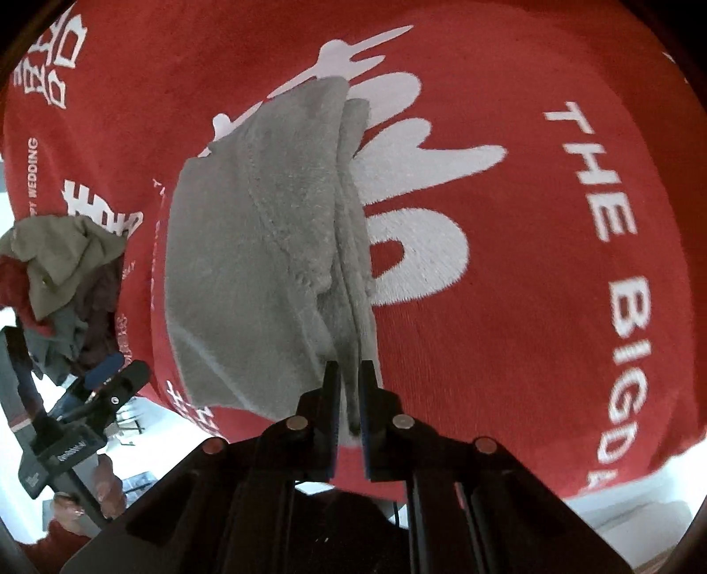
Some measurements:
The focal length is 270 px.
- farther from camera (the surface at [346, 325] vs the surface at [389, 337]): the surface at [389, 337]
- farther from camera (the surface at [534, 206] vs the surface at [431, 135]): the surface at [431, 135]
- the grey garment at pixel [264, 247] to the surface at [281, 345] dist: 5.7 cm
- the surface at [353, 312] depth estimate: 13.6 cm
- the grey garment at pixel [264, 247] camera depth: 14.6 cm
